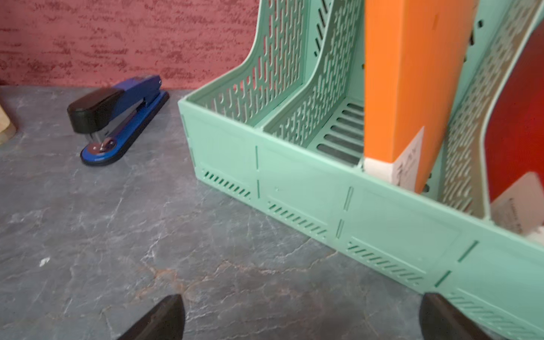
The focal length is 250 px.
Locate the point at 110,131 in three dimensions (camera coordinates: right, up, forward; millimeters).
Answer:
(-184, 41, 312)

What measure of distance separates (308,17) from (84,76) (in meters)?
0.380

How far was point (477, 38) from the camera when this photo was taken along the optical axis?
0.877ft

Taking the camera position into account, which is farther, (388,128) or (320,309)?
(320,309)

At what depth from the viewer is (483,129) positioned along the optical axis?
0.601 feet

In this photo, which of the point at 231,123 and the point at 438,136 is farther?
the point at 438,136

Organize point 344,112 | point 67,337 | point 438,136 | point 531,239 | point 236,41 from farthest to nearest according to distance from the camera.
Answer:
point 236,41 → point 344,112 → point 438,136 → point 67,337 → point 531,239

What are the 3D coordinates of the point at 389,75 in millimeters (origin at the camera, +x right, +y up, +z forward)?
(62, 46, 125)

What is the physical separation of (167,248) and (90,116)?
0.155m

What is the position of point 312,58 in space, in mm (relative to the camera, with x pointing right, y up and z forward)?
(66, 167, 397)

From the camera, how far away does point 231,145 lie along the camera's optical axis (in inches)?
8.71

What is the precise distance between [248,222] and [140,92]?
0.232 meters

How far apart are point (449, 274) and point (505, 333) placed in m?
0.062

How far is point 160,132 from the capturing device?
352 millimetres

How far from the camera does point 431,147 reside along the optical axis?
23.3 cm

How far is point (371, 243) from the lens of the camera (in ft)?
0.629

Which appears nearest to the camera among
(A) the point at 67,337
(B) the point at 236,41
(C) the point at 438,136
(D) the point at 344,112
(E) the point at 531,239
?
(E) the point at 531,239

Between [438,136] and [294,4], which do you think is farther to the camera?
[294,4]

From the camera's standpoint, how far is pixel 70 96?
0.410m

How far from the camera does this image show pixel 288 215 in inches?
9.19

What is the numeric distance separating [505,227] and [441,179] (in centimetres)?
11.6

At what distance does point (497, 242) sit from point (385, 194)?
0.216 ft

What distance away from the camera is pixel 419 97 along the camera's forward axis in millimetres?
158
